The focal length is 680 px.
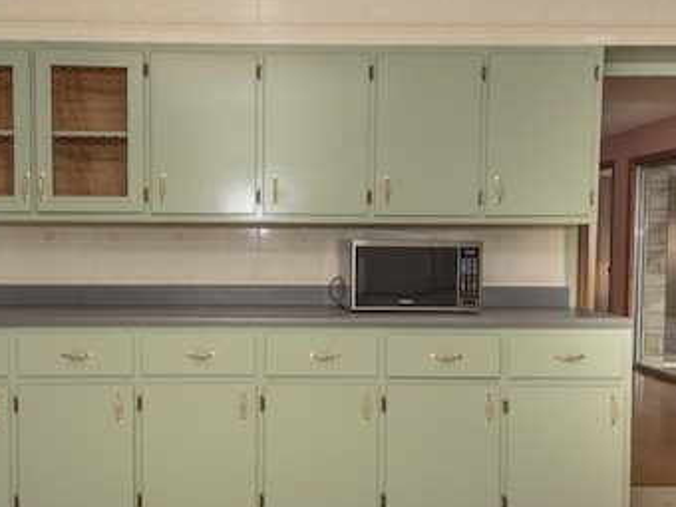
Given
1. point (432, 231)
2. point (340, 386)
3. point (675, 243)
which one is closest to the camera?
point (340, 386)

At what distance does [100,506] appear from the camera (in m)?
2.60

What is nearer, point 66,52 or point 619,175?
point 66,52

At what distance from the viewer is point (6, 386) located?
8.33 ft

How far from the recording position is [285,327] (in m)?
2.70

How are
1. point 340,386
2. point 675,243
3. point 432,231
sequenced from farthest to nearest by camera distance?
point 675,243 → point 432,231 → point 340,386

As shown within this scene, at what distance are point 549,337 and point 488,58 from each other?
1188 mm

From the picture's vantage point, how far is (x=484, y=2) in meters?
3.09

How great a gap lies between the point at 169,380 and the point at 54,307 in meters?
0.77

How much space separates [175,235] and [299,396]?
1.04 metres

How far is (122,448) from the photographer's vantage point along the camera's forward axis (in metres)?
2.61

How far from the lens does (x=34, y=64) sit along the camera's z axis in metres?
2.78

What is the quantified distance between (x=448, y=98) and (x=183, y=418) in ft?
5.66

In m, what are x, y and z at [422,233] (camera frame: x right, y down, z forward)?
(0.40, -0.09, 3.37)

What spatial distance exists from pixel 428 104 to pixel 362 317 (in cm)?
95

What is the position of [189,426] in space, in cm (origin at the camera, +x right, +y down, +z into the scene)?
(-59, 69, 265)

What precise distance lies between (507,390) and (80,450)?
1.72m

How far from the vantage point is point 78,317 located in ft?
8.67

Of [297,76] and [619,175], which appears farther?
[619,175]

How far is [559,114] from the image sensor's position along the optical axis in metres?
3.04

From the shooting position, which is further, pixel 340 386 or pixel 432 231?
pixel 432 231

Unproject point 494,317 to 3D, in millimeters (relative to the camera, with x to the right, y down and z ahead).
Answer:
(620, 261, 2842)

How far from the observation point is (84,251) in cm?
316
